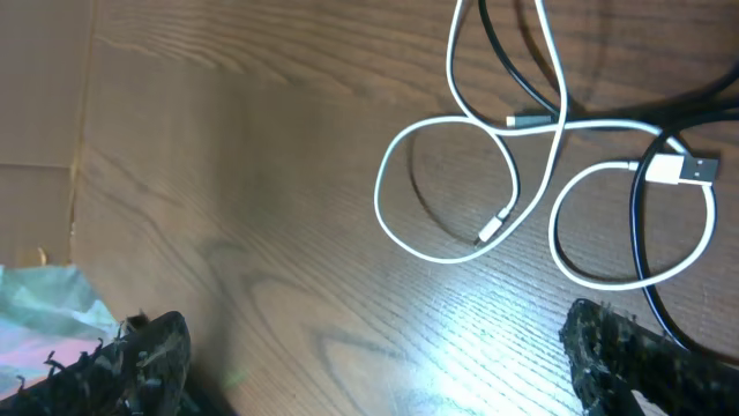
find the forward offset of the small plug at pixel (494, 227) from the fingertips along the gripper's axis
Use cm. about 14.1 cm
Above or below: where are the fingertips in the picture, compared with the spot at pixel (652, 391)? above
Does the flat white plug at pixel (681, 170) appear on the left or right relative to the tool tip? right
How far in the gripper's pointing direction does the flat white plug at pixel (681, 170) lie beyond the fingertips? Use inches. about 4.0 in
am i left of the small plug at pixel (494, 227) yes
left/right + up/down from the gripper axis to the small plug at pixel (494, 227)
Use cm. 8.1 cm to the right, 4.0 cm down
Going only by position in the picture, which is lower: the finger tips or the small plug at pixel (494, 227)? the finger tips
